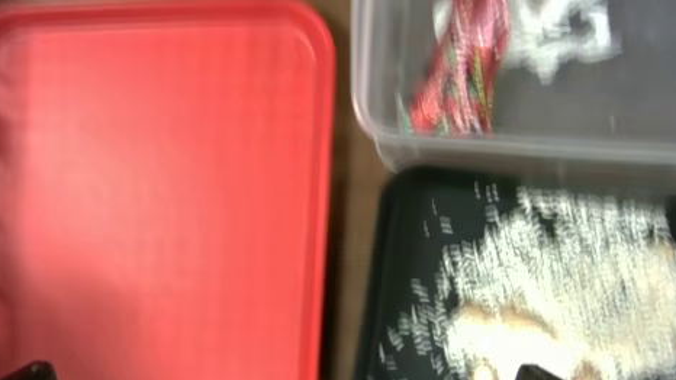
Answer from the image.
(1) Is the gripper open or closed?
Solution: The gripper is open.
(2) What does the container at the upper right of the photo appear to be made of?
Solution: The container appears to be made of translucent plastic.
(3) Tell me if the red wrapper at (462, 54) is beyond 60 cm from the camera. Yes or no?
Solution: No
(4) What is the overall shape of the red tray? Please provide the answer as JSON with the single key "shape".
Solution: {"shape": "rounded rectangle"}
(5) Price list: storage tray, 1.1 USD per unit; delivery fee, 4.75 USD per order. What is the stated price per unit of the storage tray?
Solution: The stated price of the storage tray is 1.1 USD per unit.
